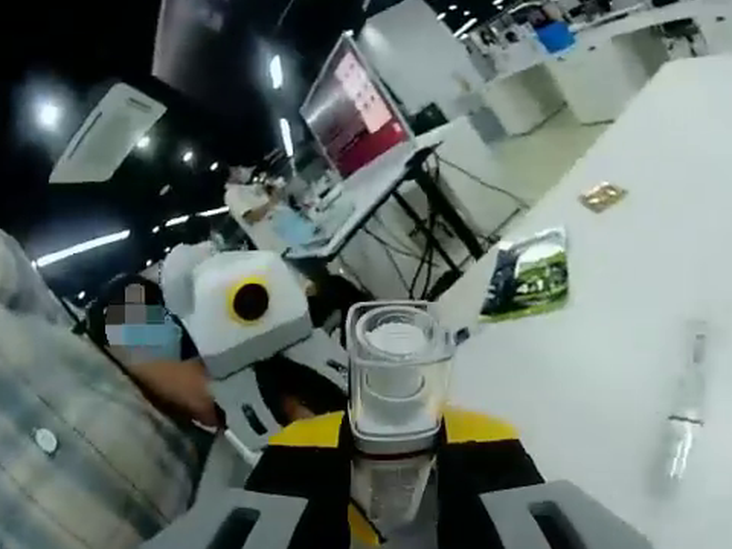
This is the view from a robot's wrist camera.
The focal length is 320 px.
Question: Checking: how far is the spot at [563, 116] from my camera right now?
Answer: Roughly 2681 mm.

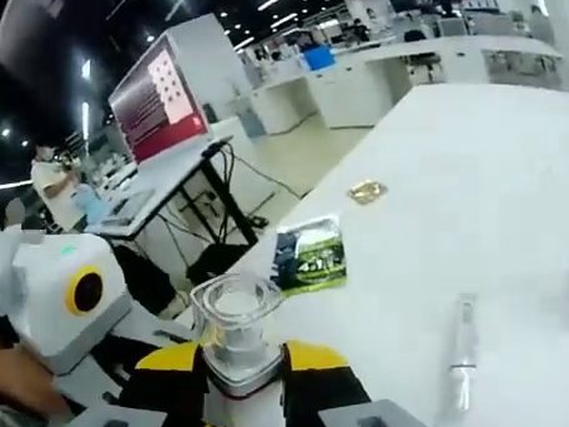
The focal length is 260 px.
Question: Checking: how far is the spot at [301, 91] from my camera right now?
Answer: Roughly 3583 mm.

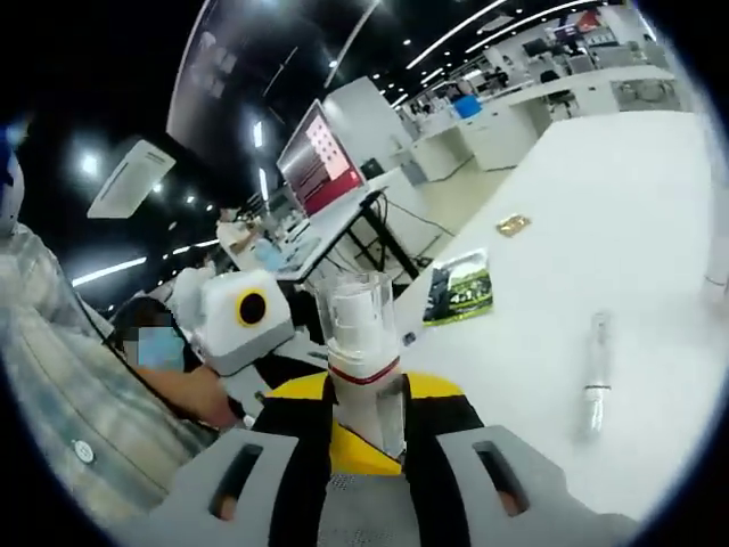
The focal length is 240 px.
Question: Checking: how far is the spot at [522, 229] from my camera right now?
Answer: Roughly 368 mm.

